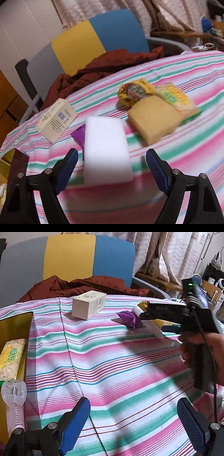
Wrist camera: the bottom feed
If you measured straight from the desk @ (136, 375) to the spot at pixel (65, 345) with a ruler, what would you get?
[1] 30 cm
[2] 14 cm
Answer: 2
Is the spot at pixel (85, 427) more remote from the camera than the desk @ (136, 375)?
[1] Yes
[2] No
Answer: 2
Tell me the distance between the spot at pixel (85, 427) and the spot at pixel (57, 330).
[1] 80 cm
[2] 41 cm
[3] 21 cm
Answer: 3
How much is the distance from the spot at pixel (166, 356) to the spot at pixel (88, 302)?
[1] 22 cm
[2] 11 cm
Answer: 1
how far apart the spot at pixel (50, 321) and the spot at pixel (64, 273)
[1] 73 cm
[2] 51 cm
Answer: 1
Checking: how far is the spot at pixel (57, 330) from my camera right now?
[1] 40 cm
[2] 28 cm
[3] 57 cm
Answer: 2
